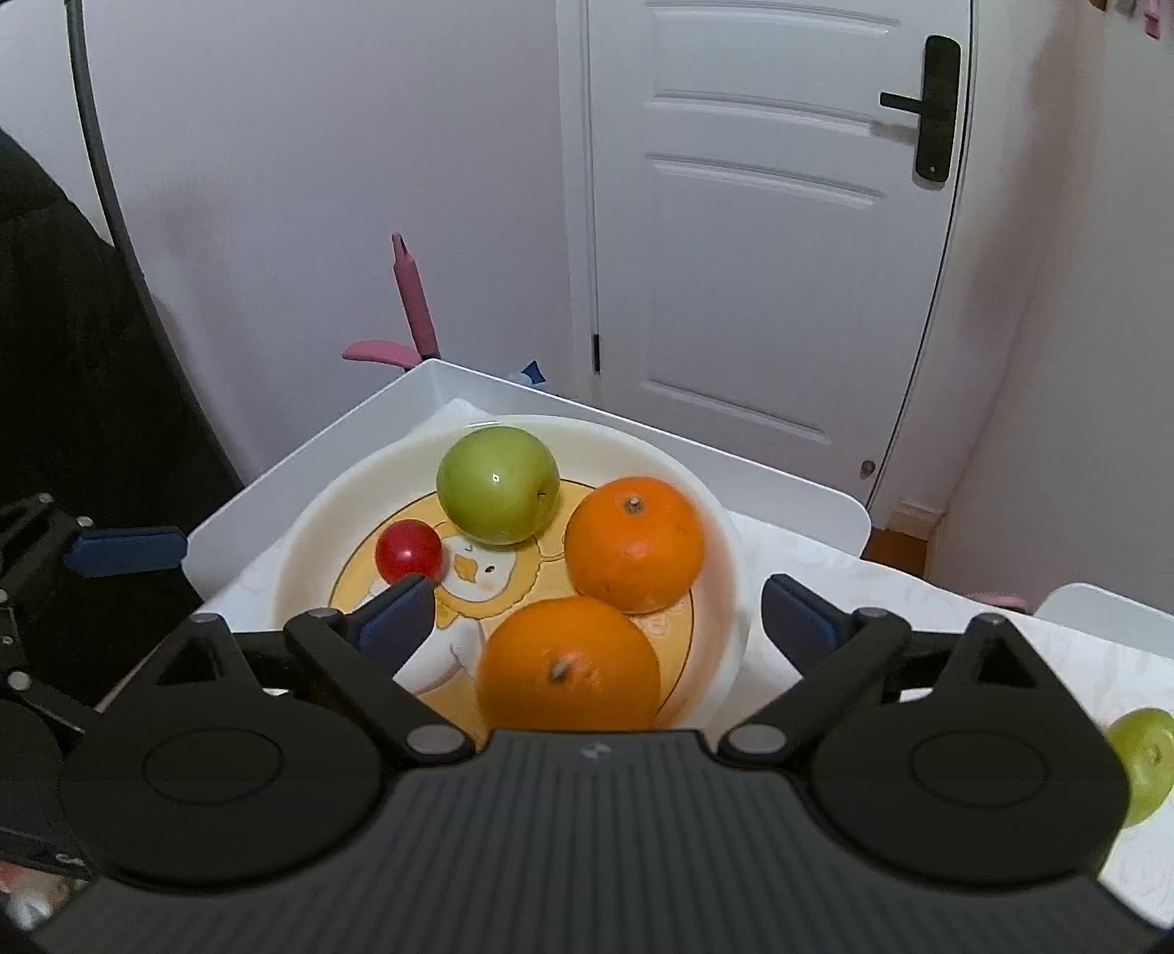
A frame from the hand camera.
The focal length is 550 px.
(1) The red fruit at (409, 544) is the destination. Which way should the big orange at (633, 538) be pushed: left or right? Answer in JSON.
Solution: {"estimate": "left"}
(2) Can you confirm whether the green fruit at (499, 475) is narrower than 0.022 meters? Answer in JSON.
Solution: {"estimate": false}
